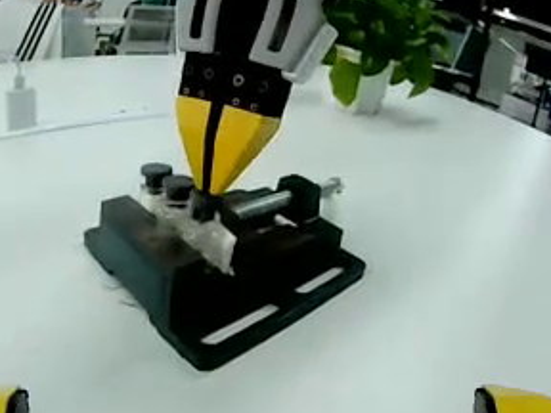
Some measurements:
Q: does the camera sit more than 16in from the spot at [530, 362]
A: no
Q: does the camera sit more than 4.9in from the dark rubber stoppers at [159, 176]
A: yes
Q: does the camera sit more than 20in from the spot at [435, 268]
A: no
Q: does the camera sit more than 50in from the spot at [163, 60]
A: no
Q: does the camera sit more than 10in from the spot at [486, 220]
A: yes
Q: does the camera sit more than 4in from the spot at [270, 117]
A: yes
